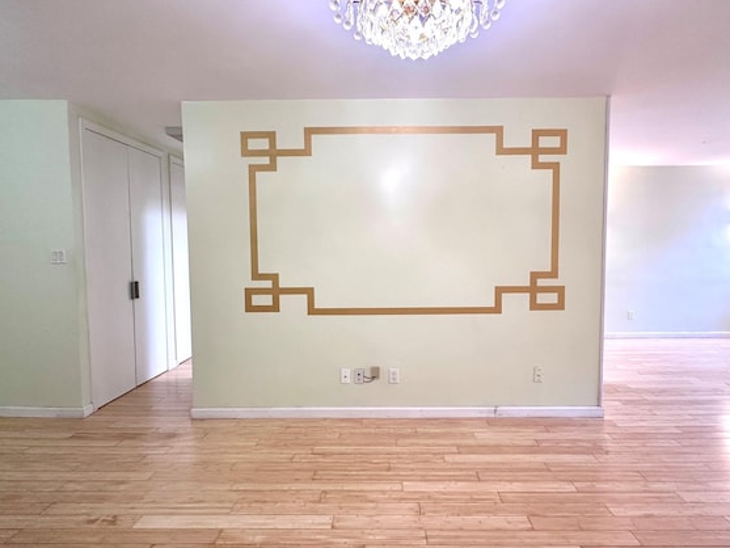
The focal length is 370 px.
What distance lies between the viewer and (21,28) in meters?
2.09

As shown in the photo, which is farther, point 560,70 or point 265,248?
point 265,248

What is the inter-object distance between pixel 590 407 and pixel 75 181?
4.70m

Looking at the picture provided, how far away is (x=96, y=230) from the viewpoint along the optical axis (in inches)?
135

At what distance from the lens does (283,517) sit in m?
2.01

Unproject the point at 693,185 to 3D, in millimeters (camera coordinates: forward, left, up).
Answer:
(5280, -4956, 1335)

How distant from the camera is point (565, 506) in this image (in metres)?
1.99

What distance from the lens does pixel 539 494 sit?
2089mm

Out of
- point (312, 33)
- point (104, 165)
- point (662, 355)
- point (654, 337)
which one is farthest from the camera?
point (654, 337)

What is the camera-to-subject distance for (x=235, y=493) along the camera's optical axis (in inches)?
87.7

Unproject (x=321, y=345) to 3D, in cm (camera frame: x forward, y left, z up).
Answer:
(314, 35, -59)

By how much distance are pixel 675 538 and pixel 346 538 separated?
1.60 metres

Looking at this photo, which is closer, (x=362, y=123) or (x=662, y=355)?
(x=362, y=123)

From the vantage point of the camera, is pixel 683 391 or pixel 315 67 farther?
pixel 683 391

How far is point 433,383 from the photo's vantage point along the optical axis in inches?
122

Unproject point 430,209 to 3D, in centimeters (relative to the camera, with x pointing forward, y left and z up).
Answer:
(301, -54, 53)

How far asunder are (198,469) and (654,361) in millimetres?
5092

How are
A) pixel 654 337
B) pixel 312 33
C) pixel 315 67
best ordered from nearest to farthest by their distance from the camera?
pixel 312 33 → pixel 315 67 → pixel 654 337

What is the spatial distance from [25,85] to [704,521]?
511 cm

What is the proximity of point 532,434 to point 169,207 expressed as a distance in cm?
445

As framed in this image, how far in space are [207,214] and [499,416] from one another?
2.93m

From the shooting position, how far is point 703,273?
535 centimetres

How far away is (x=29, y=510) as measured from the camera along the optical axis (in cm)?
216
